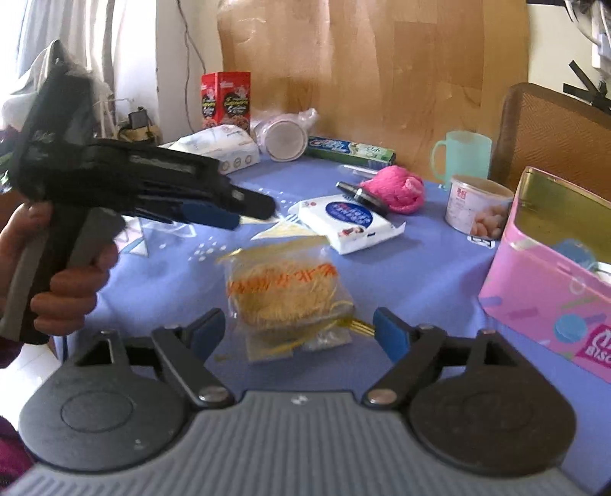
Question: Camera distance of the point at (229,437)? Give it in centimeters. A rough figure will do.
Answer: 4 centimeters

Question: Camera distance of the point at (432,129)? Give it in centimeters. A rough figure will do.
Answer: 47 centimeters

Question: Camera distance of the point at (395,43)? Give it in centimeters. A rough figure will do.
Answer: 42 centimeters

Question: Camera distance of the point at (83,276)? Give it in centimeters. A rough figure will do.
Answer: 14 centimeters

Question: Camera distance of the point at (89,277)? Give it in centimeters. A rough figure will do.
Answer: 14 centimeters

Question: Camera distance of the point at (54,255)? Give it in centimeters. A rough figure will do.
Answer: 13 centimeters

